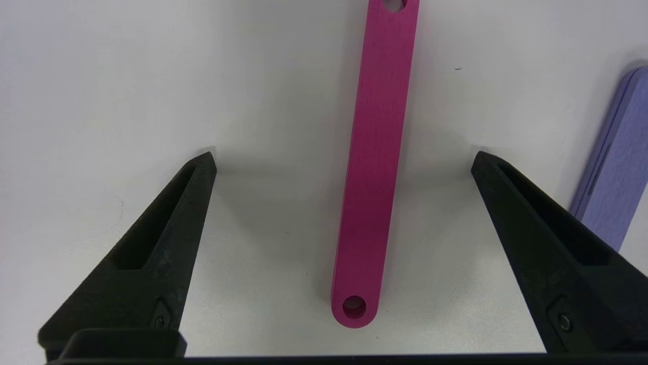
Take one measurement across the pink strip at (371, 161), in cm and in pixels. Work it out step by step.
True size ≈ 1.8 cm
Endpoints: (348, 159), (397, 165)
Size in the image = sqrt((397 - 348)^2 + (165 - 159)^2) = 49 px
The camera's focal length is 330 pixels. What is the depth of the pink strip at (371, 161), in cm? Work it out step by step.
Distance = focal length * true size / size in the image = 330 * 1.8 / 49 = 12.1 cm
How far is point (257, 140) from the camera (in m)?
0.128
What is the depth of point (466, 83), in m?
0.125
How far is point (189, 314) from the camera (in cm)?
13.3
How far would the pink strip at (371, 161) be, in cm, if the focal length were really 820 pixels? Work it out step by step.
Distance = focal length * true size / size in the image = 820 * 1.8 / 49 = 30.1 cm
